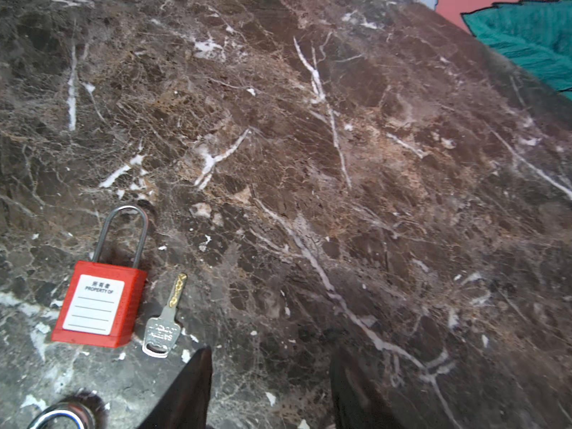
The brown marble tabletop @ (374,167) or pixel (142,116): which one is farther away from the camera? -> brown marble tabletop @ (374,167)
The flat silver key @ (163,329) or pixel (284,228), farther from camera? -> pixel (284,228)
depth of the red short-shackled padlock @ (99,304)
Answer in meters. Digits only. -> 0.142
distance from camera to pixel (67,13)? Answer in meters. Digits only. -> 0.219
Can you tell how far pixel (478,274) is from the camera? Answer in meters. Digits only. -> 0.229
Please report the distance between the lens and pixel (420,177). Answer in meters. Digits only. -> 0.248
